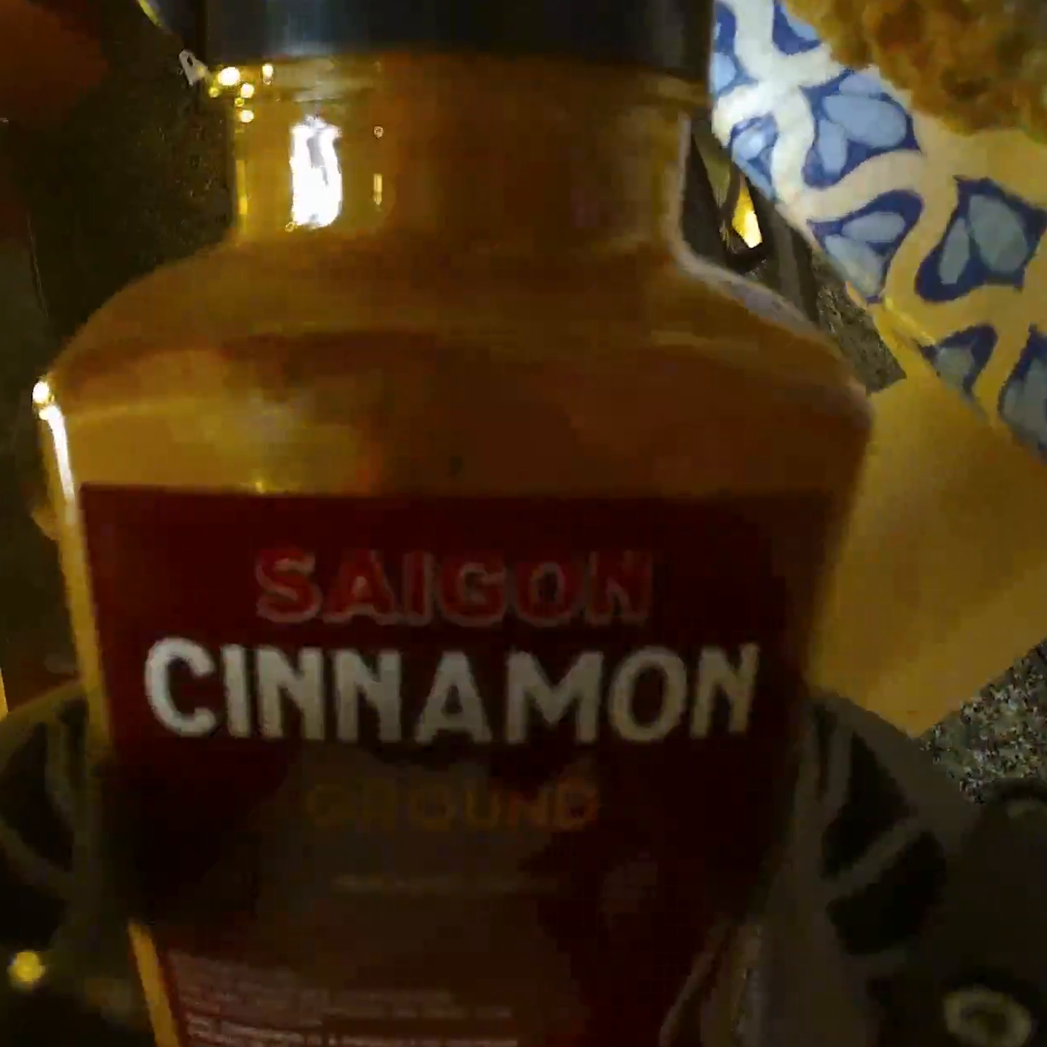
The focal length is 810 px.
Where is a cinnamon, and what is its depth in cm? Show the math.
Location: (444, 538)
Opposite edges: (64, 577), (865, 445)
Span in pixels = √((865 − 64)² + (577 − 445)²) = 812 px
Real span ≈ 7.5 cm
Distance from the camera = focal length × real span ÷ span in pixels = 810 × 7.5 ÷ 812 = 7.5 cm
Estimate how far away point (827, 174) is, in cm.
16.5
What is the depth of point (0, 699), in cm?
41.1
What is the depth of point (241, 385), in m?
0.065
